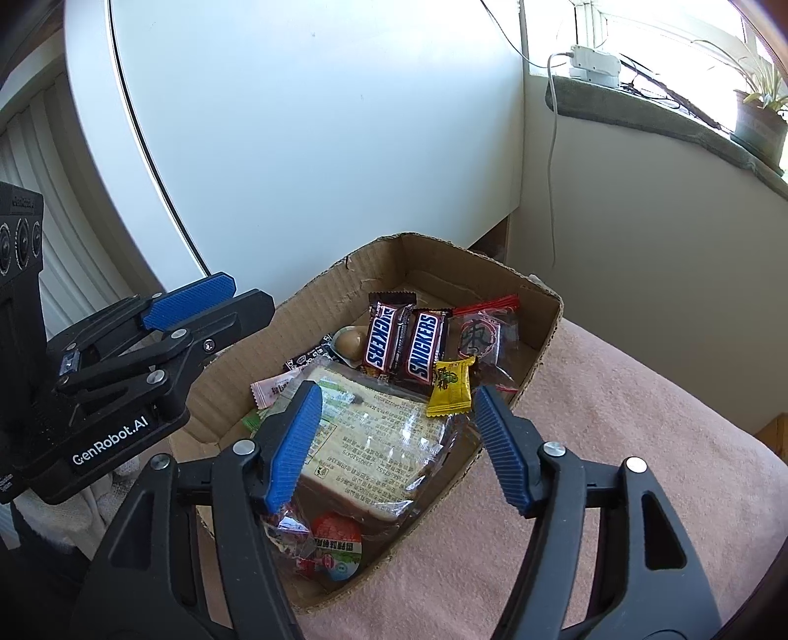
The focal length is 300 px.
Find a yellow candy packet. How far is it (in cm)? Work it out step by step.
Position in the image: (449, 396)
Opposite edges: (433, 384), (470, 388)
Span in pixels = sqrt((470 - 433)**2 + (388 - 384)**2) = 37 px
Real span ~ 2.3 cm
Depth = focal length * real span / span in pixels = 300 * 2.3 / 37 = 18.6 cm
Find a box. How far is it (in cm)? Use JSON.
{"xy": [444, 274], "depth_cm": 26.9}
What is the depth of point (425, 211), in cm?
41.8
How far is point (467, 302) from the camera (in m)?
0.264
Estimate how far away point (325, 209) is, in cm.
30.0
